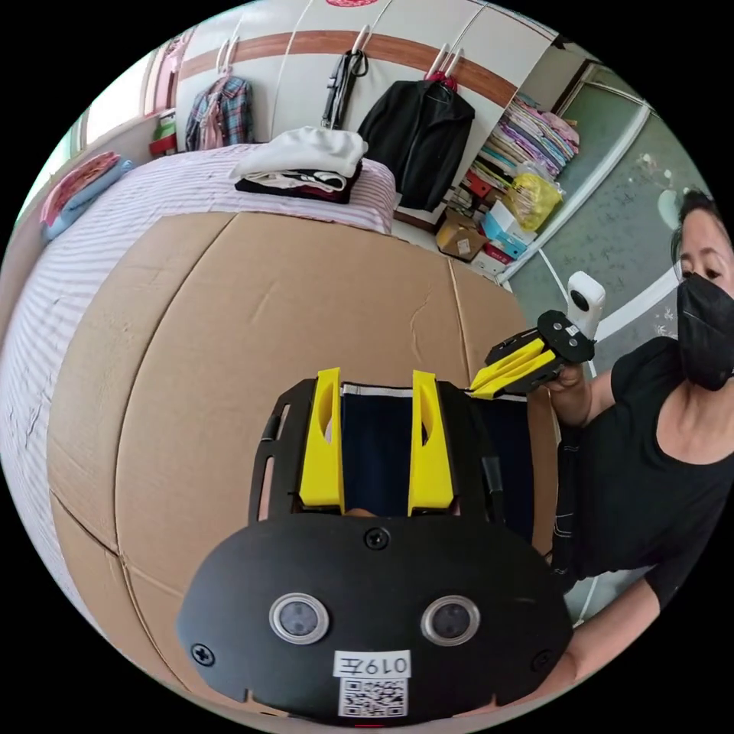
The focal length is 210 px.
Query: Along the viewing direction, how far away is point (508, 239) in cm? A rough figure will do. Answer in JSON.
Result: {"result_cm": 211}
Query: Along the viewing direction, how far away is point (212, 388) in cm? A rough figure will do. Answer in JSON.
Result: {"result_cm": 36}
Query: Along the viewing direction, how far away is point (525, 460) in cm? A rough figure will do. Answer in JSON.
Result: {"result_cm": 46}
